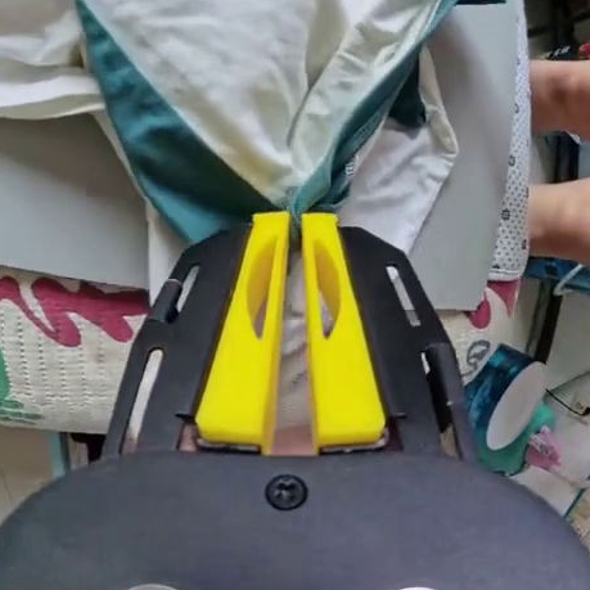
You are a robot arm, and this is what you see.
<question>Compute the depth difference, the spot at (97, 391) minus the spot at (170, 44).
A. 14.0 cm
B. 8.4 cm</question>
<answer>A. 14.0 cm</answer>
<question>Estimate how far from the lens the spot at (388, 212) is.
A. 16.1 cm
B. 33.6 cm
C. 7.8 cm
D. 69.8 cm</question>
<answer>B. 33.6 cm</answer>
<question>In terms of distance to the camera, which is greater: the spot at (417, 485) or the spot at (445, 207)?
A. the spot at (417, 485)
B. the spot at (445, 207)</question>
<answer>B. the spot at (445, 207)</answer>
